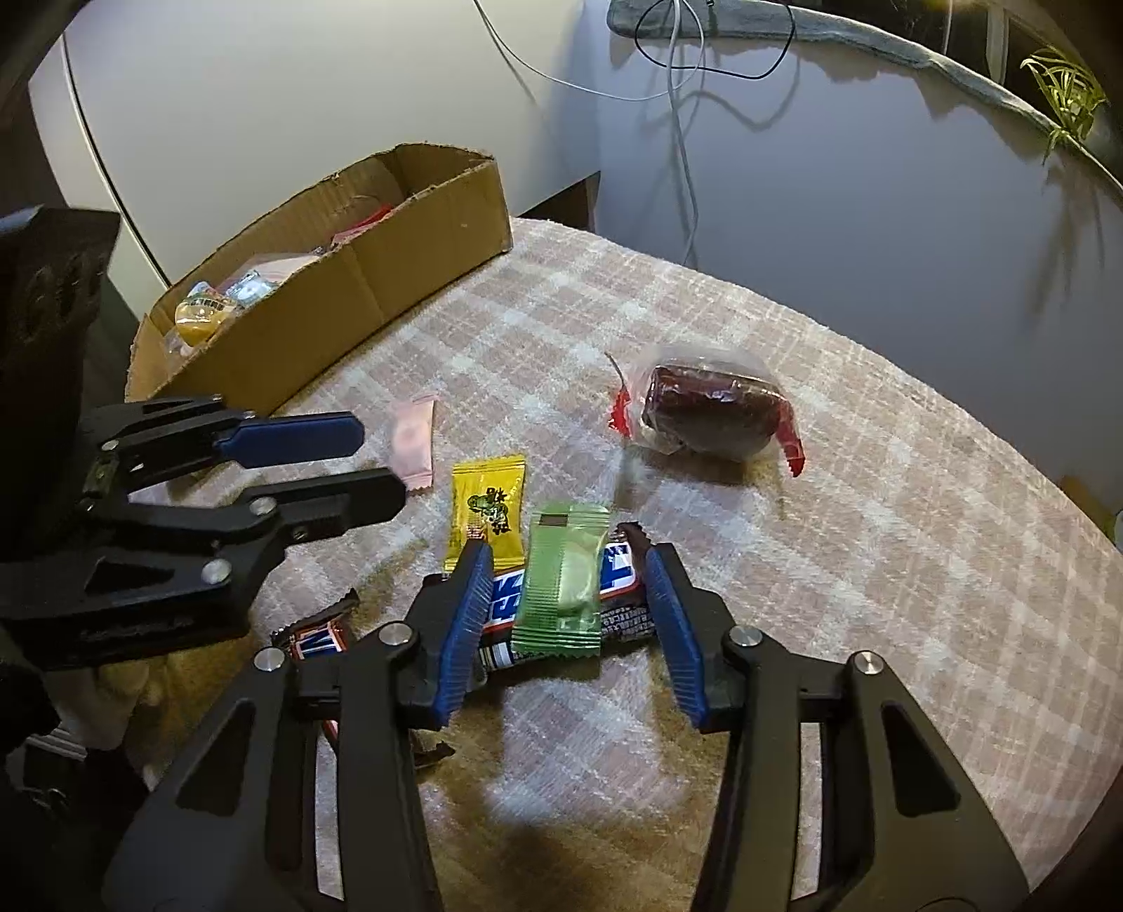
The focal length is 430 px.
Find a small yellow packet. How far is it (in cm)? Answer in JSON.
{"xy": [489, 485], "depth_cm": 15.8}
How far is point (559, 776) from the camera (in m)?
0.104
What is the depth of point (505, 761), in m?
0.108
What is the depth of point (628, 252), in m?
0.246
